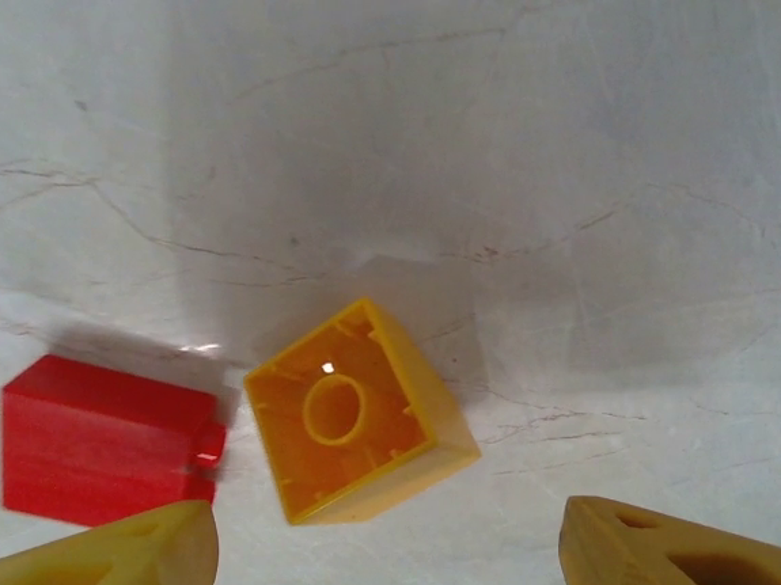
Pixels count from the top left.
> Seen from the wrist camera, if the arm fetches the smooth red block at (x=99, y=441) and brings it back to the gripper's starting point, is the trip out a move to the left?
yes
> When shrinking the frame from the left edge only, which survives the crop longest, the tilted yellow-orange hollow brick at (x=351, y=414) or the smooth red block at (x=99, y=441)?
the tilted yellow-orange hollow brick
